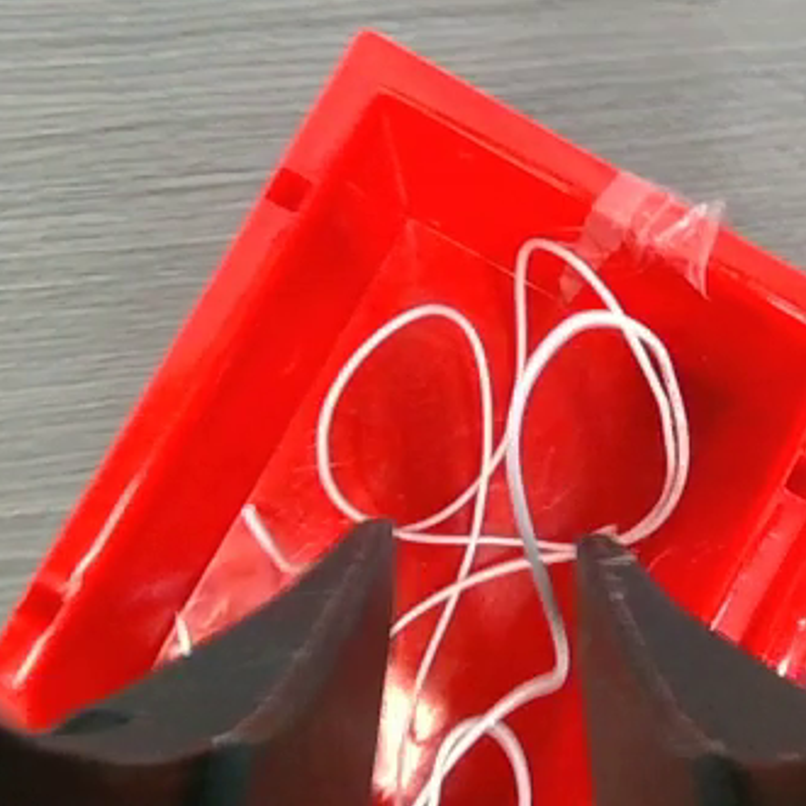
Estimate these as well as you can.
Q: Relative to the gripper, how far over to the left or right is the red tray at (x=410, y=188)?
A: 1.8cm to the left.
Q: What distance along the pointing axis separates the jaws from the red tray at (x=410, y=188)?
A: 10.5cm.
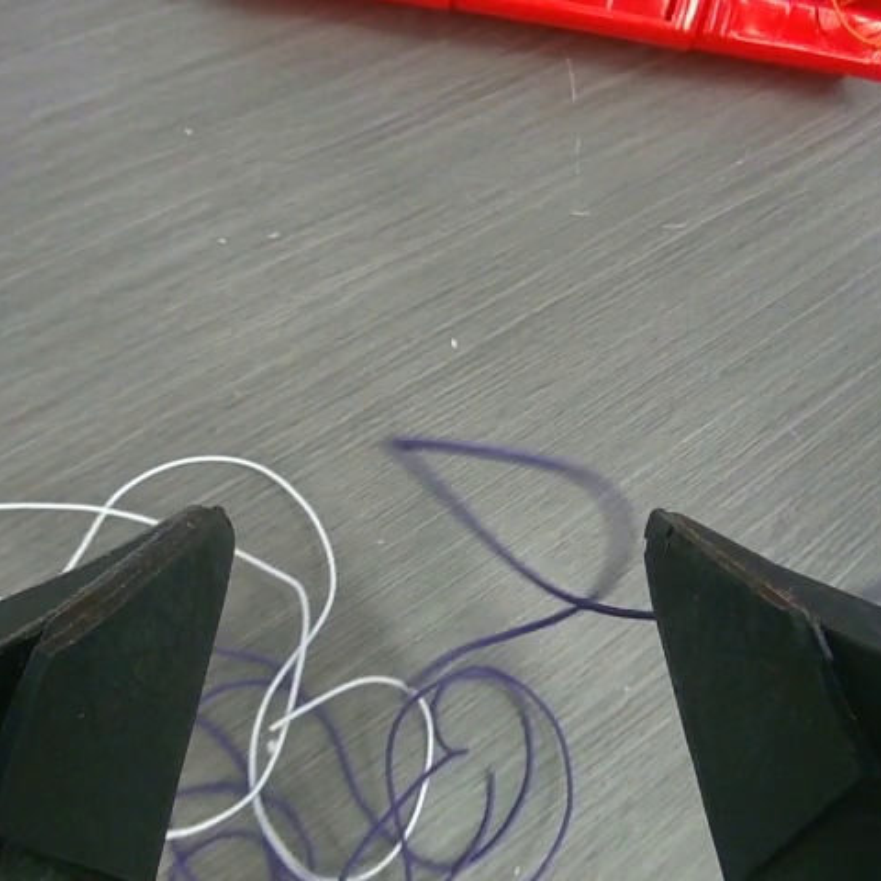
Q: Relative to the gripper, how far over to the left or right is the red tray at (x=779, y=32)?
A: 16.6cm to the right.
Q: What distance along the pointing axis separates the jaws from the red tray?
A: 29.7cm.
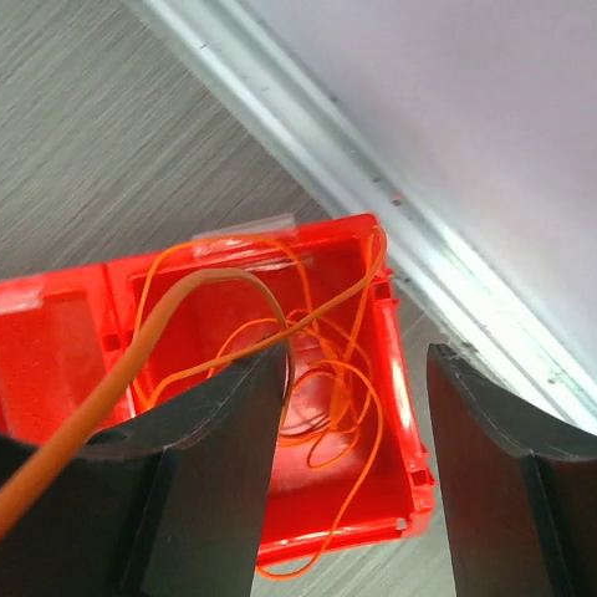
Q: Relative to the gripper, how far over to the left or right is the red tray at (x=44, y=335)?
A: 18.2cm to the left.
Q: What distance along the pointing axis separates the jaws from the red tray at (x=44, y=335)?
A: 8.0cm.
